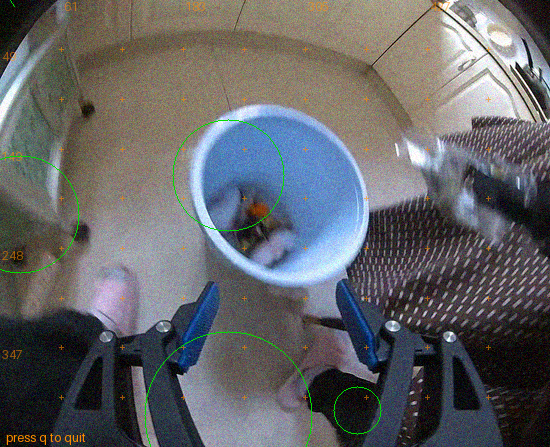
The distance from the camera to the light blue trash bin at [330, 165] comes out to 33.1 centimetres.
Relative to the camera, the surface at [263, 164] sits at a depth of 37.9 centimetres.
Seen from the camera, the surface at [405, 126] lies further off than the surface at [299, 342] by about 44.2 centimetres.
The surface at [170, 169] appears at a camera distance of 45.8 centimetres.
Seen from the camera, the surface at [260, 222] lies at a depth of 42.7 centimetres.
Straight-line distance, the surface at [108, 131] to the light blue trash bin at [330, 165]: 59.6 centimetres.
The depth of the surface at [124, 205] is 40.0 centimetres.
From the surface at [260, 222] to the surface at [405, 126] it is 105.1 centimetres.
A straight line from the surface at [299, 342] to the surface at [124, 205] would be 53.4 centimetres long.
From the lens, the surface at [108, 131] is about 40.7 centimetres away.
